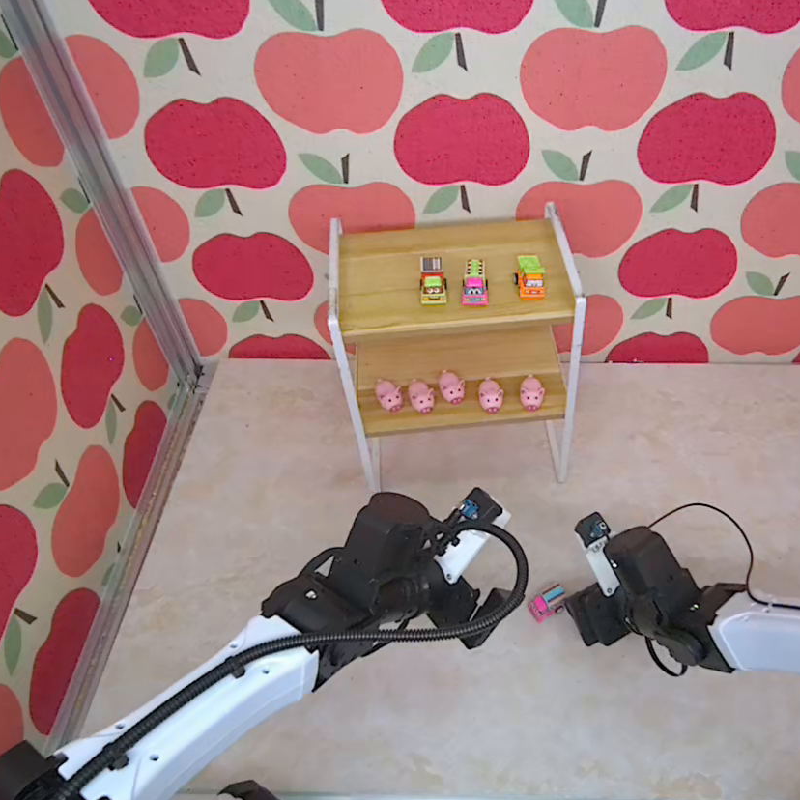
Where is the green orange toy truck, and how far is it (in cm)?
(529, 279), 83.1 cm
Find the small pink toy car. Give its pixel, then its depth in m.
(475, 294), 0.821 m
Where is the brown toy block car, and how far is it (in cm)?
(434, 284), 82.5 cm
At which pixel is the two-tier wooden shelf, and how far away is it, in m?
(438, 331), 0.816 m
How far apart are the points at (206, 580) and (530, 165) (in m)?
0.737
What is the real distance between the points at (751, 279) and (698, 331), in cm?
12.5
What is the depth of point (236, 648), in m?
0.534
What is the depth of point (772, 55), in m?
0.892
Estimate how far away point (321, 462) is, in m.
1.106
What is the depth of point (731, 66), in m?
0.903
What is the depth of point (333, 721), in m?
0.855
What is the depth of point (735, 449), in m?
1.128
